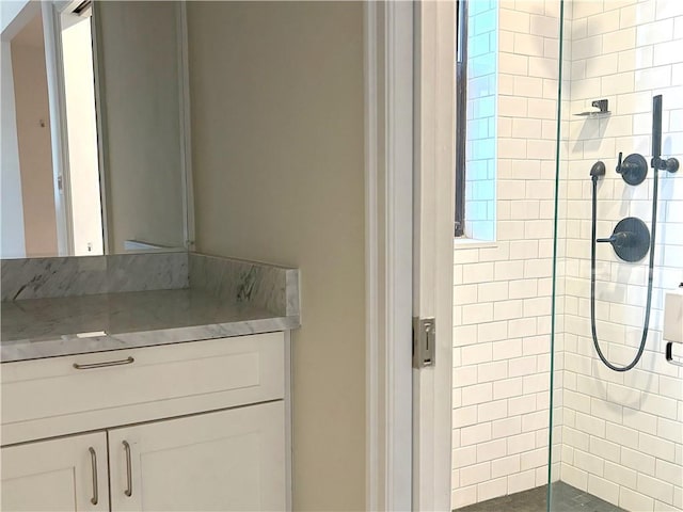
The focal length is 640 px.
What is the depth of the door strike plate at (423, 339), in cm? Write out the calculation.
Opposite edges: (423, 318), (423, 367)
Actual span ~ 9.2 cm
Apparent span = 367 - 318 = 49 px
Depth = focal length * actual span / apparent span = 640 * 9.2 / 49 = 120.2 cm
